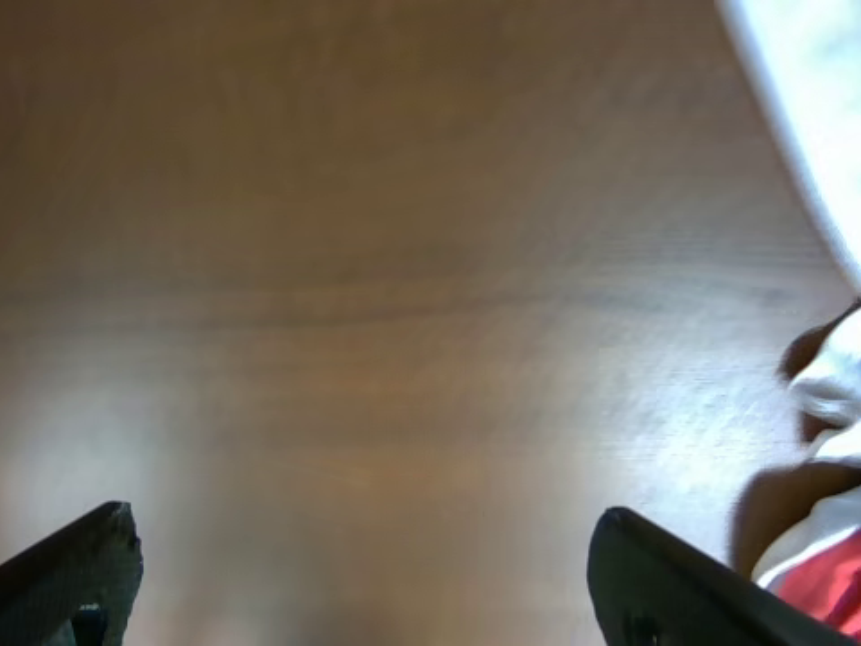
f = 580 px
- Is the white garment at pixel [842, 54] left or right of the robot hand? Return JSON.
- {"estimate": "right"}
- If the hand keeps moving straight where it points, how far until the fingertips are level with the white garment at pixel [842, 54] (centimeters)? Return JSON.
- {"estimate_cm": 15.0}
